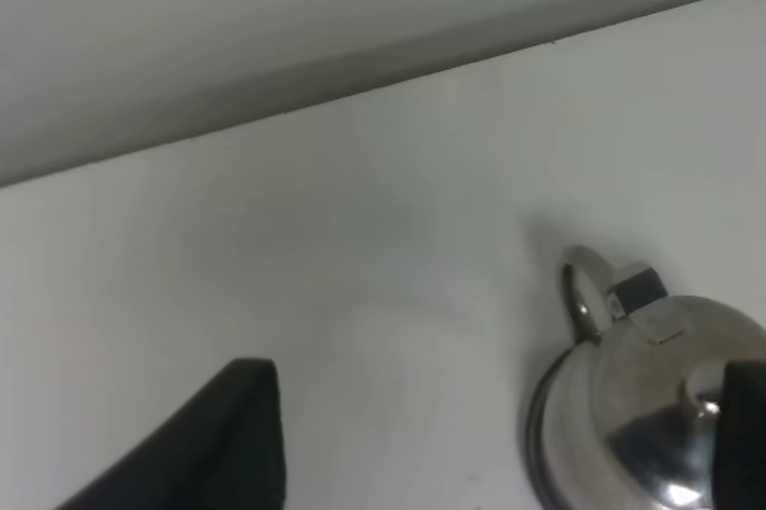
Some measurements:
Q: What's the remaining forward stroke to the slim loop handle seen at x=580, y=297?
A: Roughly 23.7 centimeters.
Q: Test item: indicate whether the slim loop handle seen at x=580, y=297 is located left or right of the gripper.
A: Right.
